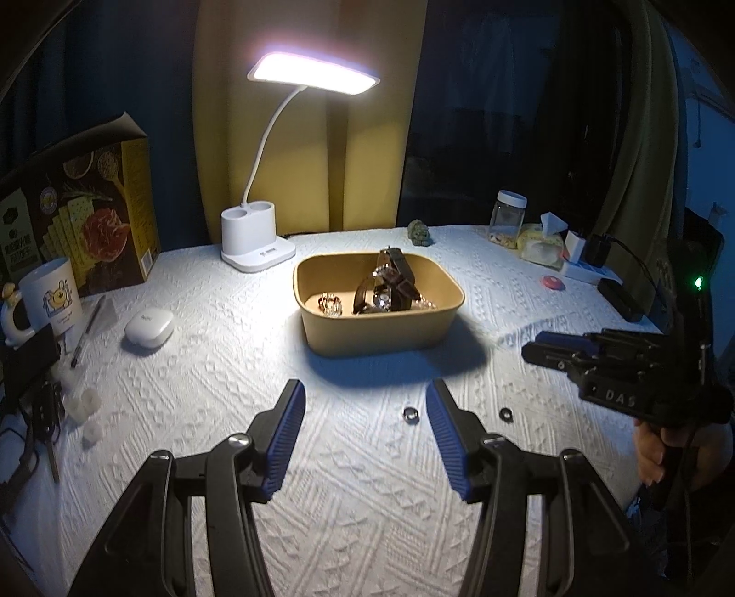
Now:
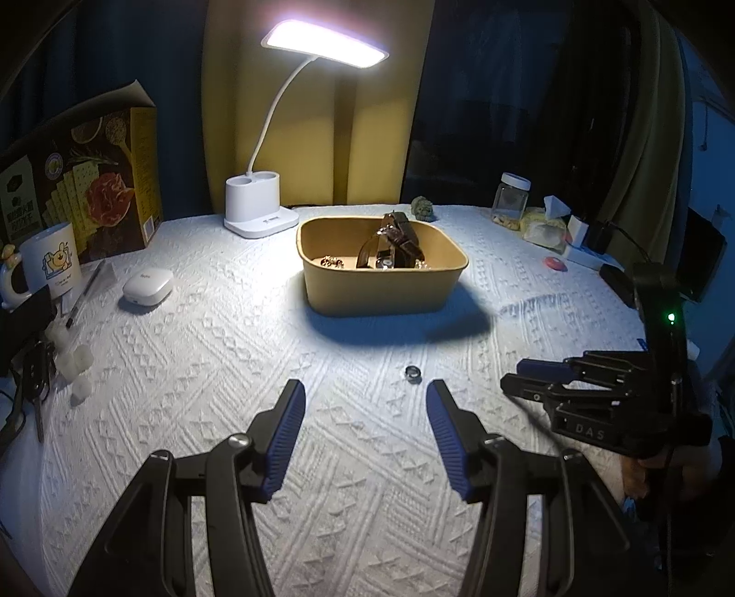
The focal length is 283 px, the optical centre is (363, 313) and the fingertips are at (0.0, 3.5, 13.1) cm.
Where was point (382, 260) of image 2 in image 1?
[379, 295]
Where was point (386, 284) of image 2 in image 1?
[383, 326]
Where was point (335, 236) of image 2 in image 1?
[332, 273]
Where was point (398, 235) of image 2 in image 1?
[394, 276]
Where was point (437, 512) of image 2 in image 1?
[433, 545]
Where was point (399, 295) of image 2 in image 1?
[396, 335]
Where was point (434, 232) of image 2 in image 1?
[430, 265]
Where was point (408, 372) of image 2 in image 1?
[406, 414]
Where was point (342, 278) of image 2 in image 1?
[340, 325]
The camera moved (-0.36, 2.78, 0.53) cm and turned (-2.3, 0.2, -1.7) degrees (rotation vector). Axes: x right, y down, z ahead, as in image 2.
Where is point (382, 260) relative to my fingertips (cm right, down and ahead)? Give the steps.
Same point in image 1: (379, 295)
Lens distortion: small
Corrected for the turn = (379, 295) rotated by (2.3, -0.2, 1.7) degrees = (379, 284)
Parallax in y = 284 − 260 = 24 px
Pixels from centre = 284 − 313 = -29 px
Depth = (focal length × move down − pixels from centre × move ahead) / parallax = (283 × 2.78 − (-29) × 0.53) / 24 = (786.74 − (-15.37)) / 24 = 802.11 / 24 = 33.4 cm
Right of the camera ≈ 2.2 cm
Down from the camera ≈ -6.4 cm
From the fingertips = (right, down, depth) − fingertips = (2.2, -6.4, 33.4) − (0.0, 3.5, 13.1) = (2.2, -9.9, 20.3) cm
If I closed now, would that point be between the fingertips? no
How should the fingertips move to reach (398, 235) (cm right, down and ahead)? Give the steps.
Same point in image 1: (394, 276)
Lens distortion: too large to triangulate
Estimated depth ≈ 25.6 cm
Right of the camera ≈ 3.3 cm
Down from the camera ≈ -7.3 cm
From the fingertips = (right, down, depth) − fingertips = (3.3, -7.3, 25.6) − (0.0, 3.5, 13.1) = (3.3, -10.8, 12.5) cm
If I closed now, would that point be between the fingertips? no
